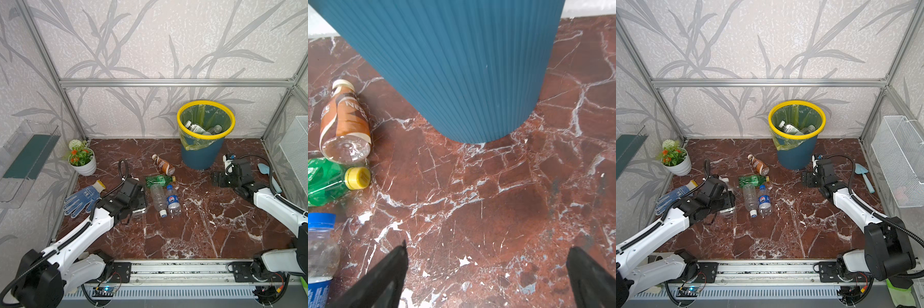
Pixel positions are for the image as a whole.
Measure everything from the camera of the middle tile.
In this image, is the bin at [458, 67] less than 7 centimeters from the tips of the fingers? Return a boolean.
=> False
